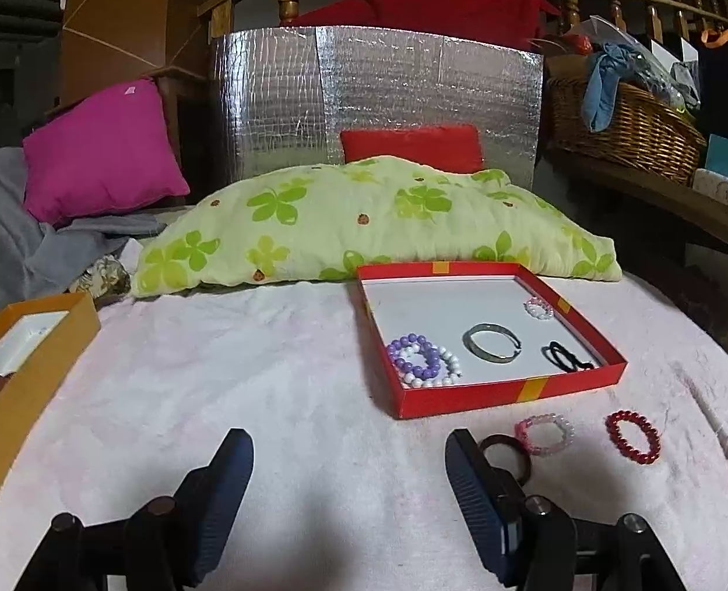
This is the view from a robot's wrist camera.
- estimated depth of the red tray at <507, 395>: 29.2 cm
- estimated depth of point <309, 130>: 100.5 cm
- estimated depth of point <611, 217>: 107.0 cm
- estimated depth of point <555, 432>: 26.4 cm
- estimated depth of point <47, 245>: 44.6 cm
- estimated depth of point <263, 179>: 61.9 cm
